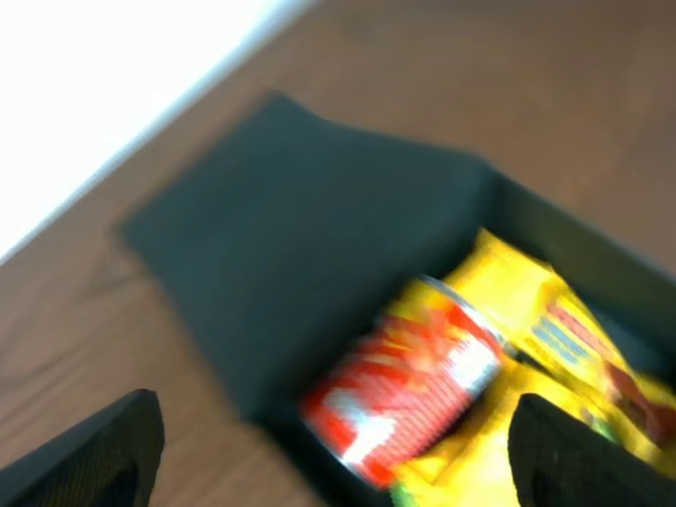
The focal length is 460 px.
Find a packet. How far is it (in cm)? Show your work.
Pixel: (411, 375)
Endpoints: (336, 456), (472, 309)
Apparent span = sqrt((472 - 336)^2 + (456 - 309)^2) = 200 px
Physical span ≈ 10.0 cm
Distance from the camera = focal length * physical span / apparent span = 460 * 10.0 / 200 = 23.0 cm
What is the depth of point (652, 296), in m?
0.24
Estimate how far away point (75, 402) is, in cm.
33.9
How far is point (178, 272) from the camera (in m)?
0.36
